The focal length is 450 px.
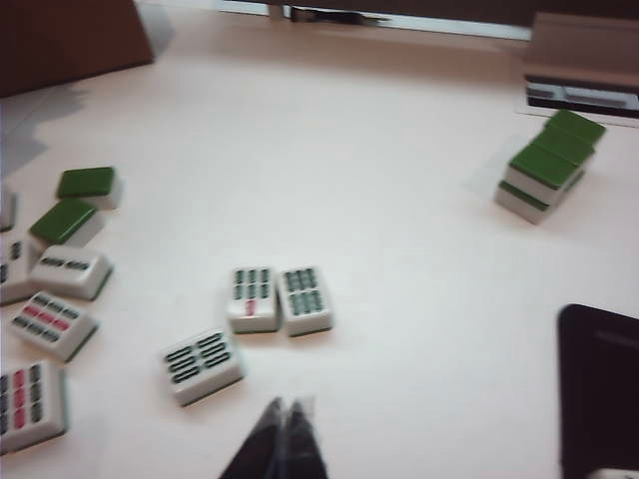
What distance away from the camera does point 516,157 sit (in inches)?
14.68

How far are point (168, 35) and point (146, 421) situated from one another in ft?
1.678

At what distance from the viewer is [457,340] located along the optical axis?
0.316 m

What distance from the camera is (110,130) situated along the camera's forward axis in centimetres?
47.4

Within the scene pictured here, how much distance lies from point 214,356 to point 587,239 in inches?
12.09

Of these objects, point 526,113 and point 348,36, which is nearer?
point 526,113

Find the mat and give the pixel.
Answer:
(599, 390)

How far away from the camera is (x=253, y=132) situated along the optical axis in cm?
47.0

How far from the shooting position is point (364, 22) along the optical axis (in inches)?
24.26

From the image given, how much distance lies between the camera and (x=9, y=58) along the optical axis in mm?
483

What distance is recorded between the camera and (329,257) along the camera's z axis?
36.3 cm

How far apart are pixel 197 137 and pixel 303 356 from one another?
269mm

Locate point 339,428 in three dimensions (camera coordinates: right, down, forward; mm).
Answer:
(7, 115, 278)

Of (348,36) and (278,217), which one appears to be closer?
(278,217)

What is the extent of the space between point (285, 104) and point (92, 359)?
1.053ft

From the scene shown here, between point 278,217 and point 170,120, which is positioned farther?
point 170,120

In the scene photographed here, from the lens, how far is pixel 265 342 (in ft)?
1.034

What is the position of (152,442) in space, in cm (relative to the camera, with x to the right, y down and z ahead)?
(-10.5, 12.1, 27.3)
